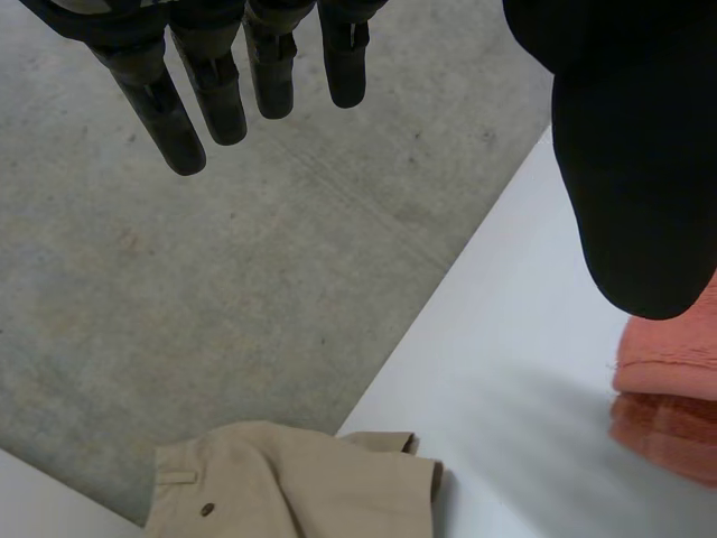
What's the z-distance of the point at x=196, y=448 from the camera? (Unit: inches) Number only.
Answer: 23.7
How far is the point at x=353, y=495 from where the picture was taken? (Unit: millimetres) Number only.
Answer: 344
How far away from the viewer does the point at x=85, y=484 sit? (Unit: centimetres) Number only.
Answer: 60.9
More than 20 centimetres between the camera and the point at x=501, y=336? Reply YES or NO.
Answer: YES
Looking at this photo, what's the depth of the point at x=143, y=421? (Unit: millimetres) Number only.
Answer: 621
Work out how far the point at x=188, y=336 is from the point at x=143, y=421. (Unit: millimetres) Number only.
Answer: 135
